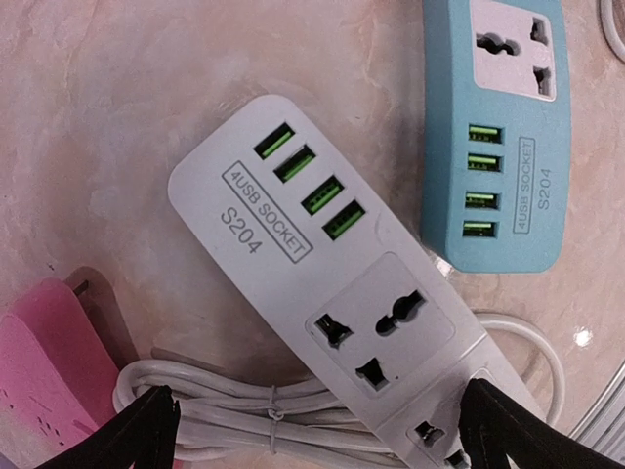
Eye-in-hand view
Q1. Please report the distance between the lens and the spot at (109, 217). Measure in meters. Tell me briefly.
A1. 0.140 m, roughly.

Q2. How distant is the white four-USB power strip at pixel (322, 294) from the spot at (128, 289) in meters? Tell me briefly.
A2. Estimated: 0.103 m.

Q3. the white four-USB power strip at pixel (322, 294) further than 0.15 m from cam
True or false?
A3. False

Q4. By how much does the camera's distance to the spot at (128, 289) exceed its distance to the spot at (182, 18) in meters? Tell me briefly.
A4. By about 0.025 m.

